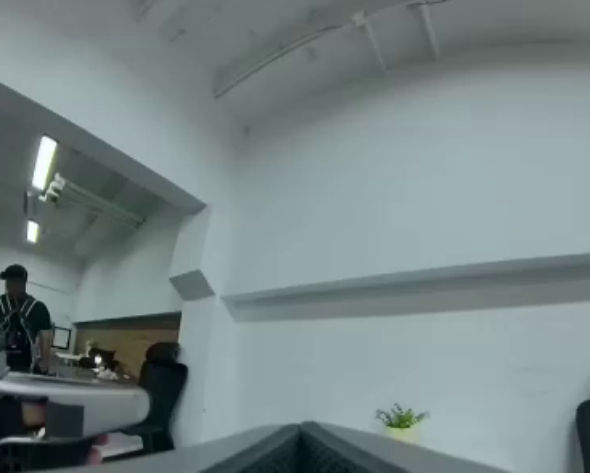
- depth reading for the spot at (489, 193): 3 ft.
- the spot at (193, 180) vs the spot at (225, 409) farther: The spot at (193, 180).
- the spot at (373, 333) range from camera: 3 ft.
